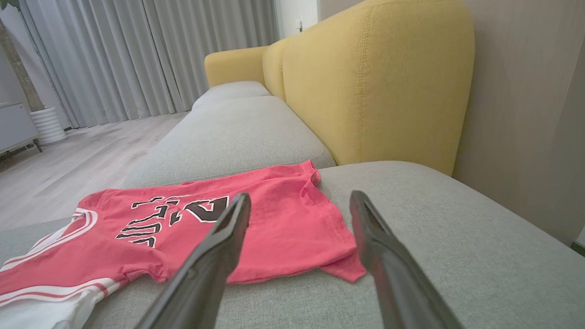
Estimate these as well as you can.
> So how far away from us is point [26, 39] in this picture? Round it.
2.8 m
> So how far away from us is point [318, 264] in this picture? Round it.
0.2 m
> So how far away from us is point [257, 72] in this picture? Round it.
2.6 m
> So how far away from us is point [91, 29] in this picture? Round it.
2.9 m
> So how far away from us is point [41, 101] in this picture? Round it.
2.7 m
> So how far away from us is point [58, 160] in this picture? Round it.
2.0 m
